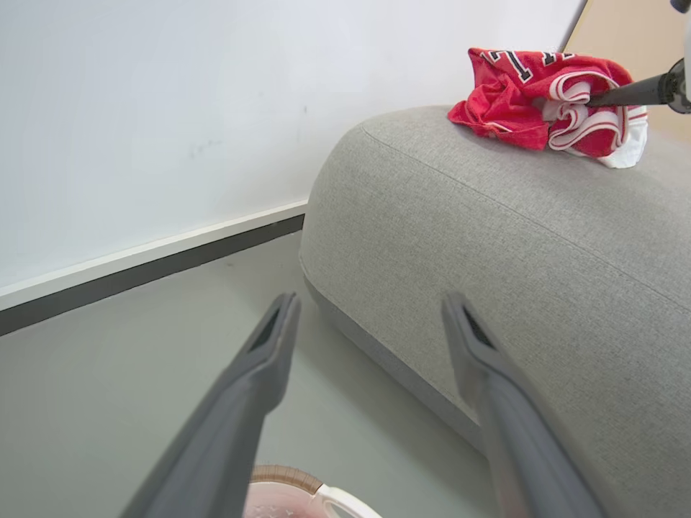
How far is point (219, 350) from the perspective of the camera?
1.663 ft

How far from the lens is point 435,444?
0.455 meters

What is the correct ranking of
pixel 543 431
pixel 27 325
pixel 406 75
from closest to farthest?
pixel 543 431, pixel 27 325, pixel 406 75

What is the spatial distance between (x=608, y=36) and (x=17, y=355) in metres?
1.721

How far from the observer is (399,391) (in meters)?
0.513

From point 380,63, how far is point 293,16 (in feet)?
0.763

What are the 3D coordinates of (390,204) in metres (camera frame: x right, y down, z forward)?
(0.049, -0.057, 0.373)

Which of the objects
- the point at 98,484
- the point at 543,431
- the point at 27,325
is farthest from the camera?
the point at 27,325

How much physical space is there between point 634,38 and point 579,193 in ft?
4.054

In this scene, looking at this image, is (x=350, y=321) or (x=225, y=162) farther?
(x=225, y=162)

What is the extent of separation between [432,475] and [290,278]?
400 mm

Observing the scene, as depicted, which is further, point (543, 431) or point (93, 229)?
point (93, 229)

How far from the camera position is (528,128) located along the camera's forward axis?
0.358m

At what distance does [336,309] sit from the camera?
0.481 metres

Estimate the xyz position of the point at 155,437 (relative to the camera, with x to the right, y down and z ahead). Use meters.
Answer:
(-0.218, 0.206, 0.397)

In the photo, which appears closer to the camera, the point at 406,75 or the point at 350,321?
the point at 350,321

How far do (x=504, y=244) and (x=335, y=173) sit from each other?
0.210 metres

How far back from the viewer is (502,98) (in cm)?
37.3

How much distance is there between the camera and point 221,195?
59.9 cm

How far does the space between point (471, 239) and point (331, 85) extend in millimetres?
453

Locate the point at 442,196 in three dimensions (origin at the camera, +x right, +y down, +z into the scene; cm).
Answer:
(9.7, -6.1, 34.6)

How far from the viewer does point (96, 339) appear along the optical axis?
1.570 ft

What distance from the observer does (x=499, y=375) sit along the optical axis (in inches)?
2.81
